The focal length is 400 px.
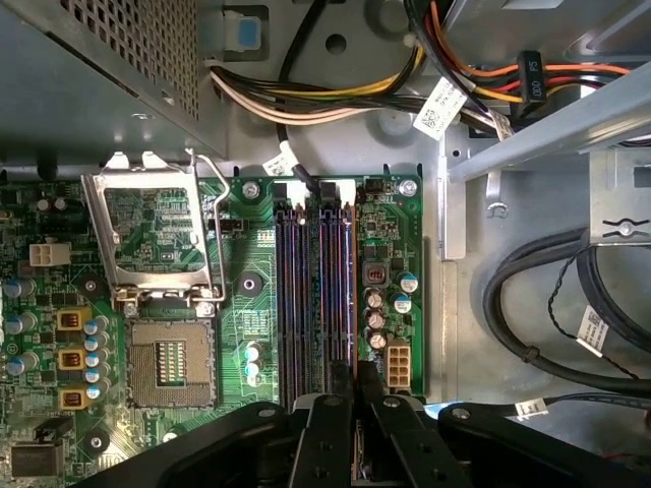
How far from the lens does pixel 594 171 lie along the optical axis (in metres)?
0.142

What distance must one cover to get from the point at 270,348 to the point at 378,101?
12.4 centimetres

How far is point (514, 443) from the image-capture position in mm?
91

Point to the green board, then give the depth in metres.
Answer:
[397,218], 0.185 metres

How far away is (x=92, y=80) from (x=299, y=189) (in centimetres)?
8.9

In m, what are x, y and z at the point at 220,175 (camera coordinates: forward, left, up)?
(0.160, 0.042, 0.029)

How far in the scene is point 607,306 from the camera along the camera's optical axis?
16.8 centimetres

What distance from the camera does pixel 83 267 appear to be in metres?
0.186

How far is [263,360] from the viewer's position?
0.188 meters

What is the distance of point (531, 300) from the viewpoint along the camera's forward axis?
202mm

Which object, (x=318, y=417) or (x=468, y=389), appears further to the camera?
(x=468, y=389)

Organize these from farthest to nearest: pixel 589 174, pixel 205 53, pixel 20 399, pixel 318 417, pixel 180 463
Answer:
1. pixel 20 399
2. pixel 205 53
3. pixel 589 174
4. pixel 318 417
5. pixel 180 463

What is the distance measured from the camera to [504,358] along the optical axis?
0.662 feet

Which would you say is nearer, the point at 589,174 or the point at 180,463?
the point at 180,463

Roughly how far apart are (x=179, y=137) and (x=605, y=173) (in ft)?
0.503

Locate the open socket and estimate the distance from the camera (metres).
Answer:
(168,360), 0.187 metres

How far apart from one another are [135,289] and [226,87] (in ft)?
0.321

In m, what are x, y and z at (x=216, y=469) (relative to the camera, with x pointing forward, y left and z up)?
(0.090, 0.025, -0.050)

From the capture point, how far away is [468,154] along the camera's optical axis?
0.188 meters
